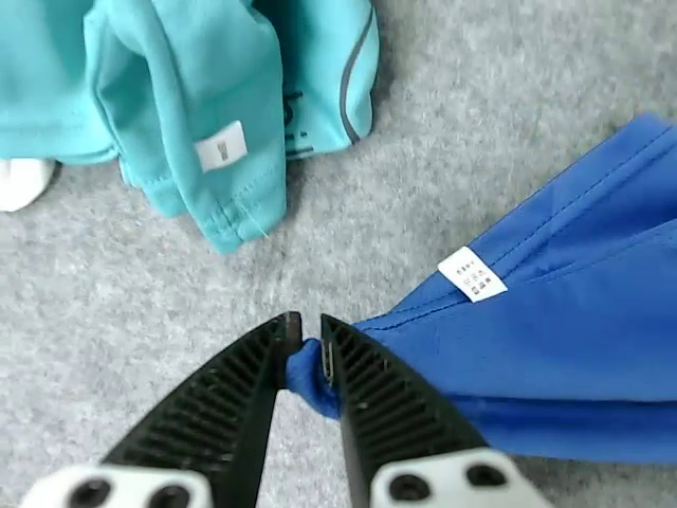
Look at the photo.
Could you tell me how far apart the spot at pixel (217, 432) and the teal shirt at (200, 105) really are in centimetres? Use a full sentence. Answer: The estimated distance from the teal shirt at (200, 105) to the spot at pixel (217, 432) is 9.9 cm.
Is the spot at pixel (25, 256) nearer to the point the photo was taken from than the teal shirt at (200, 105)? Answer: no
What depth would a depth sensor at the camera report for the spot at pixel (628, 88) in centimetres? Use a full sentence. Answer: The depth at the spot at pixel (628, 88) is 17.7 cm.
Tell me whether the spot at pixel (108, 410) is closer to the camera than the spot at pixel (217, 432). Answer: no
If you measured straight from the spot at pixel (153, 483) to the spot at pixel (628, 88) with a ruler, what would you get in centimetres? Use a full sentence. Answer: A straight line from the spot at pixel (153, 483) to the spot at pixel (628, 88) would be 19.6 cm long.
